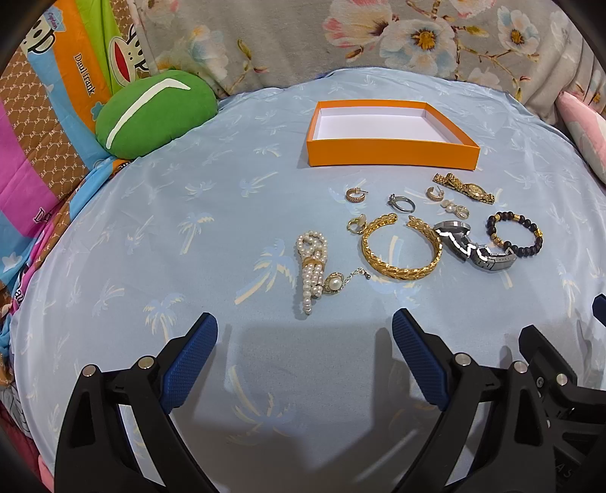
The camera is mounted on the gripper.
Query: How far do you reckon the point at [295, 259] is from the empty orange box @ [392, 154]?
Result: ~16.3 cm
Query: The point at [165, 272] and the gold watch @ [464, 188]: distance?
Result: ~29.7 cm
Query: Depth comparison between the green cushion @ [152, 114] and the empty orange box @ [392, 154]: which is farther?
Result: It's the green cushion.
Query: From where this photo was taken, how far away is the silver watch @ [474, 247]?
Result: About 13.7 cm.
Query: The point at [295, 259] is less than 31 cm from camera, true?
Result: yes
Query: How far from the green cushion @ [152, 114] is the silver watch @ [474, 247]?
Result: Close to 67.3 cm.
